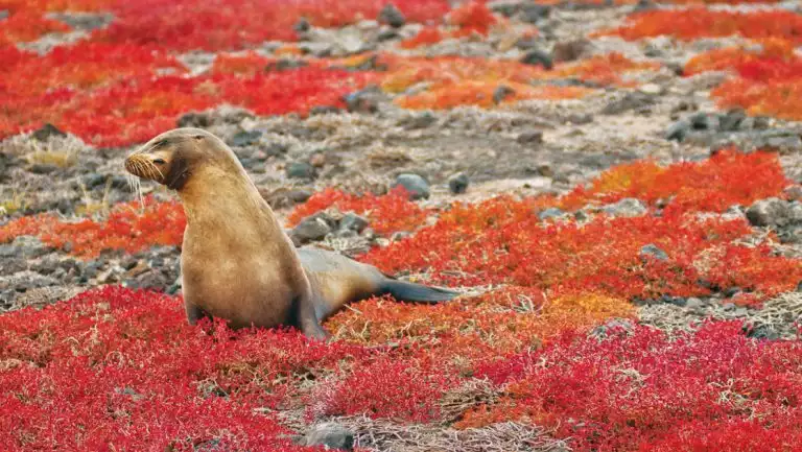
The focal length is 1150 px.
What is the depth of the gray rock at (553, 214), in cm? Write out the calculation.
Edges: (538, 214), (566, 213)
Actual size: about 35.3 cm
Apparent size = sqrt((566 - 538)^2 + (214 - 213)^2) = 28 px
Depth = focal length * actual size / apparent size = 1150 * 35.3 / 28 = 1449.8 cm
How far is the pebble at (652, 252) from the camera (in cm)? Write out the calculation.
Edges: (640, 249), (668, 256)
Actual size: about 31.1 cm
Apparent size = sqrt((668 - 640)^2 + (256 - 249)^2) = 29 px
Depth = focal length * actual size / apparent size = 1150 * 31.1 / 29 = 1233.3 cm
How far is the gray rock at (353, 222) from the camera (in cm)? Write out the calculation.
Edges: (339, 220), (367, 225)
Actual size: about 36.9 cm
Apparent size = sqrt((367 - 339)^2 + (225 - 220)^2) = 28 px
Depth = focal length * actual size / apparent size = 1150 * 36.9 / 28 = 1515.5 cm
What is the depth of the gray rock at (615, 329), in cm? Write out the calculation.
Edges: (589, 334), (636, 323)
Actual size: about 41.0 cm
Apparent size = sqrt((636 - 589)^2 + (334 - 323)^2) = 48 px
Depth = focal length * actual size / apparent size = 1150 * 41.0 / 48 = 982.3 cm
